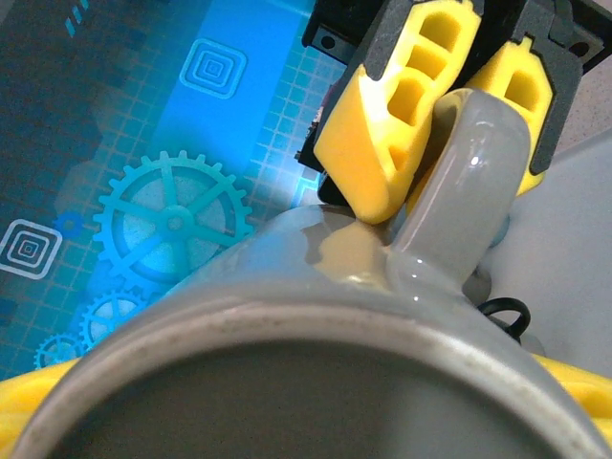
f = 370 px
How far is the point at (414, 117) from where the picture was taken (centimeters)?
9
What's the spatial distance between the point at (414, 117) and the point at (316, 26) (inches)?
3
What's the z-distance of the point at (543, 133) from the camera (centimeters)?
11
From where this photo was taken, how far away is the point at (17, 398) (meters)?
0.06
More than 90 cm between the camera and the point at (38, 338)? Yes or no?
no
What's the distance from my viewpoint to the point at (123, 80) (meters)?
0.73
